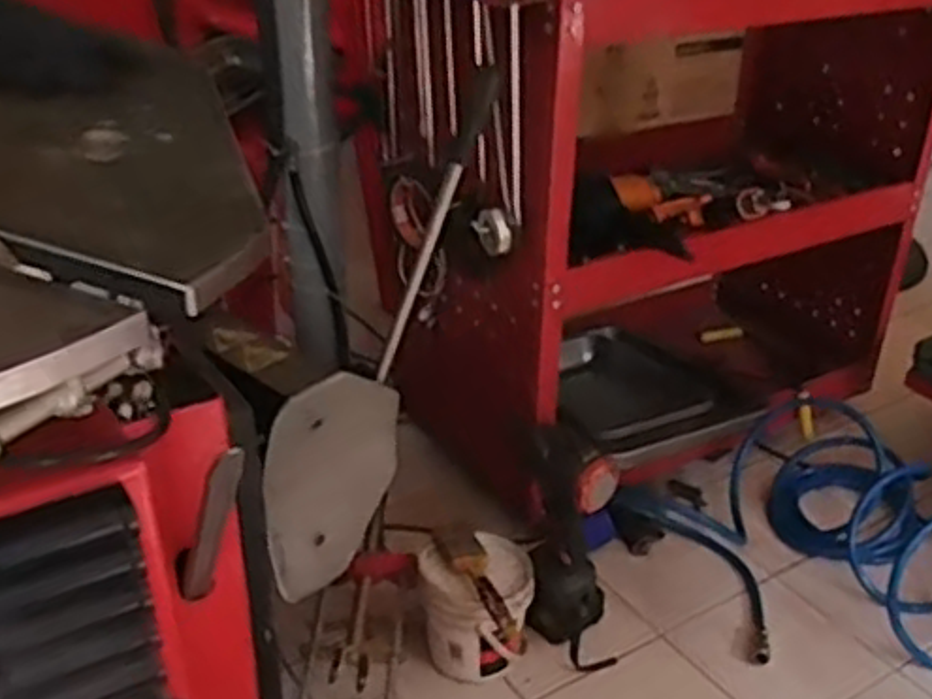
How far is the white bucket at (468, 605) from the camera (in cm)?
118.0
